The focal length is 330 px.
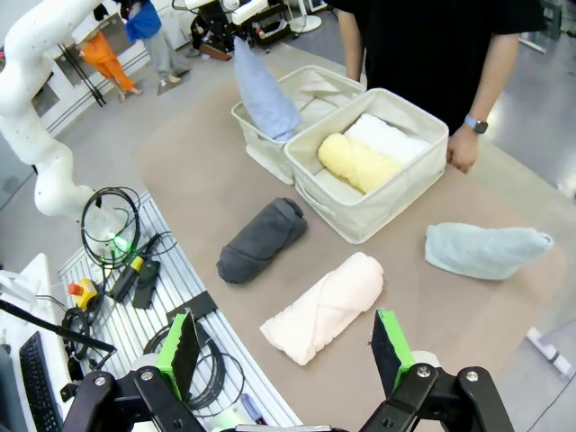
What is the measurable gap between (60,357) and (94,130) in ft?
10.30

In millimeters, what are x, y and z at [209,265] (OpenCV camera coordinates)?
(-178, 92, 712)

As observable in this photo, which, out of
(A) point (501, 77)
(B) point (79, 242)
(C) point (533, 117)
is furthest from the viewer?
(B) point (79, 242)

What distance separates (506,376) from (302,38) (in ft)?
10.58

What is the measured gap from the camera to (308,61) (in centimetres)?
262.1

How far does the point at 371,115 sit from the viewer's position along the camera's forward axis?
2.332 feet

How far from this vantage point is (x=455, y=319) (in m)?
0.51

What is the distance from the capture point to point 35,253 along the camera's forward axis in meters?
2.34

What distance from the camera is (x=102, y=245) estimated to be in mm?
928

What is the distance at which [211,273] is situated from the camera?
0.70m

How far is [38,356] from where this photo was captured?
2.519 ft

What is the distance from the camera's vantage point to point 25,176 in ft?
10.24

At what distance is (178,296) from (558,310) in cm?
167.2

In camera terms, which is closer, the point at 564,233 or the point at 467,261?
the point at 467,261

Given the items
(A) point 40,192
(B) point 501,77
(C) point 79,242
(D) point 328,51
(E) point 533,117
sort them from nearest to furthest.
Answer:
(B) point 501,77 < (A) point 40,192 < (E) point 533,117 < (C) point 79,242 < (D) point 328,51

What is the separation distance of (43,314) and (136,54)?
3846 mm

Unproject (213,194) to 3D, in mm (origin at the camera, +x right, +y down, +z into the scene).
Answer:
(-193, -74, 823)

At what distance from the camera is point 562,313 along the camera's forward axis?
1151 mm

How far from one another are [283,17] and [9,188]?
3857 millimetres

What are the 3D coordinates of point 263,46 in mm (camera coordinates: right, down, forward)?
(-254, -1757, 2905)

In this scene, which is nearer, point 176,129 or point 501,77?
point 501,77

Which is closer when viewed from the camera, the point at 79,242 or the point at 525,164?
the point at 525,164

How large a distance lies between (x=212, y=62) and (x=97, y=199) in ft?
9.17
